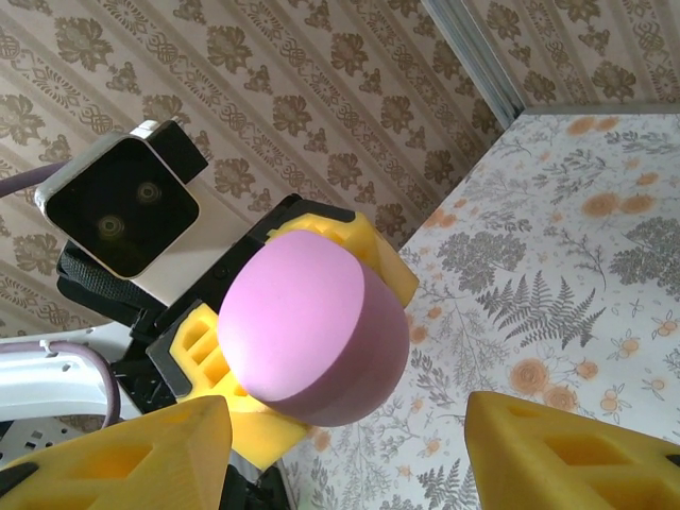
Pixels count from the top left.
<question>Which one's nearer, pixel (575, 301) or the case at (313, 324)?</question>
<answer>The case at (313, 324) is closest.</answer>
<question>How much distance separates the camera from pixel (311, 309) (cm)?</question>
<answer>That's 9 cm.</answer>
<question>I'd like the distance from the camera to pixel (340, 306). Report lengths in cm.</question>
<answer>Estimated at 9 cm.</answer>
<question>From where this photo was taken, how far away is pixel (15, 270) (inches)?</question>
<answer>I'd say 24 in.</answer>
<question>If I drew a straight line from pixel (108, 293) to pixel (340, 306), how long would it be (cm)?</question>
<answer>Close to 17 cm.</answer>
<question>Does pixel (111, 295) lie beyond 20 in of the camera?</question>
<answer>no</answer>
